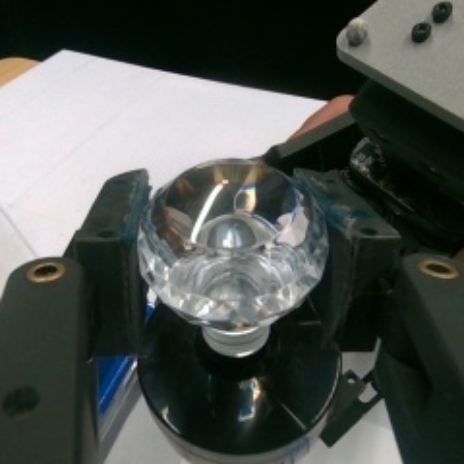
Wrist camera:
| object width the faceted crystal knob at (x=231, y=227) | 3.9 centimetres |
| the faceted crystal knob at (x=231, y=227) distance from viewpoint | 8.9 centimetres |
